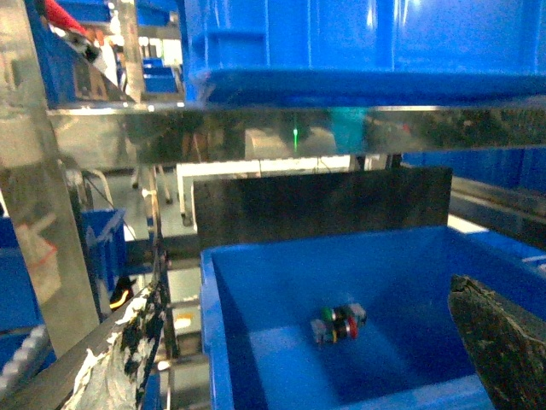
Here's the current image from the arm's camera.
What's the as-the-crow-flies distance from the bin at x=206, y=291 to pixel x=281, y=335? approx. 22.1 cm
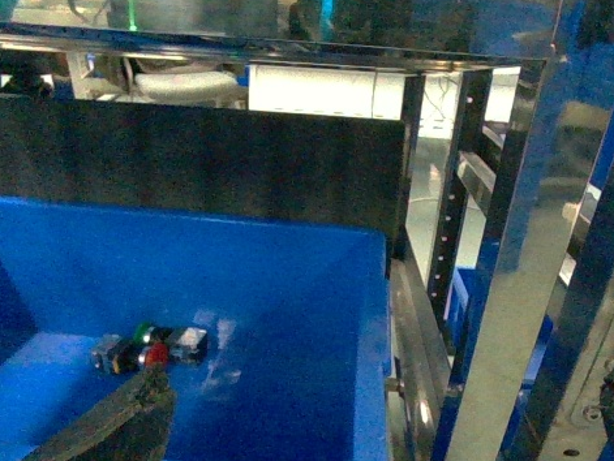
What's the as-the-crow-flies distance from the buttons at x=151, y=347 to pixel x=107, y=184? approx. 17.8 cm
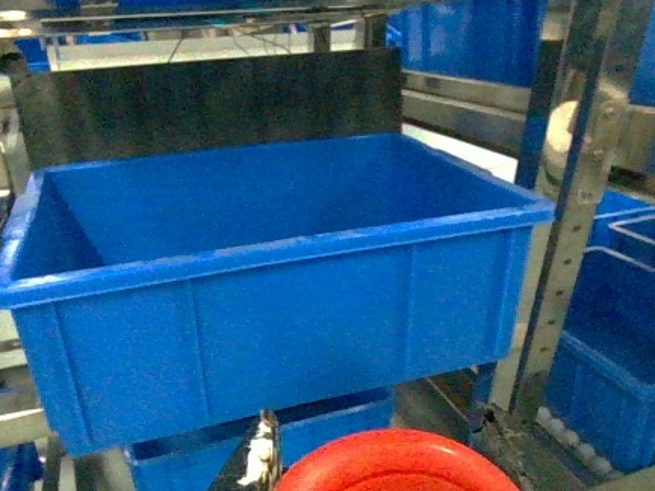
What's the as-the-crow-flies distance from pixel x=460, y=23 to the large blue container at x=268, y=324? approx. 81.3 cm
